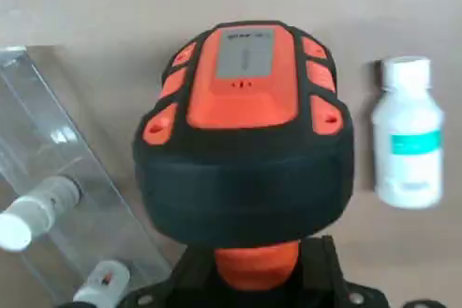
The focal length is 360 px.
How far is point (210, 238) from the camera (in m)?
0.079
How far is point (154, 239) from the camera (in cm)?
29.5
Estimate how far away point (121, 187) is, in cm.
28.0
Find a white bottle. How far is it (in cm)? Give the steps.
Location: (407, 118)
Endpoints: (374, 132), (441, 132)
Span in the image = 441 - 374 = 67 px
True span ~ 4.3 cm
Distance from the camera = focal length * true span / span in the image = 360 * 4.3 / 67 = 23.1 cm
